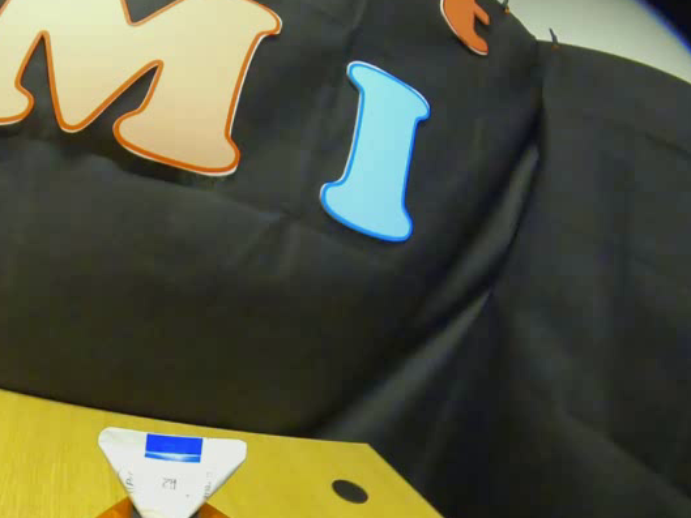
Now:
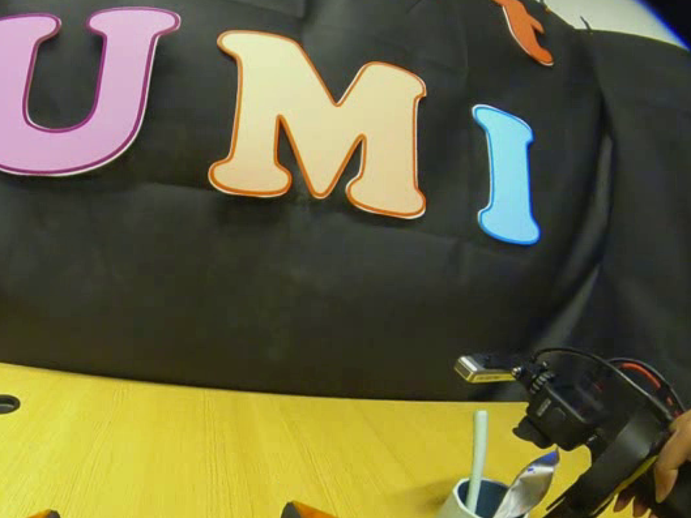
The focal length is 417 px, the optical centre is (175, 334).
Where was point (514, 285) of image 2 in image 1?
[362, 292]
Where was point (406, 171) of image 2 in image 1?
[218, 115]
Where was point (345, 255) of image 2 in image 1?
[104, 214]
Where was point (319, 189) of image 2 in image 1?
[71, 120]
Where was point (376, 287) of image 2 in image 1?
[137, 263]
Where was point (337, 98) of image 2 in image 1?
[138, 18]
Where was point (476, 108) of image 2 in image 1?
[353, 65]
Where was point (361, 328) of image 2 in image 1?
[109, 317]
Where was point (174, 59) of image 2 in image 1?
out of view
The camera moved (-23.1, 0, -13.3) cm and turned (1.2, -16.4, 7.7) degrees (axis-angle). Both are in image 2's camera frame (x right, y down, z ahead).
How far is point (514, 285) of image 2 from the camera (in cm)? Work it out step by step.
In image 1: (362, 292)
Lens distortion: too large to triangulate
Depth by eye ≈ 58.7 cm
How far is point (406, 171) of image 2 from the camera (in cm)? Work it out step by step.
In image 1: (218, 115)
Lens distortion: too large to triangulate
Depth by eye ≈ 52.0 cm
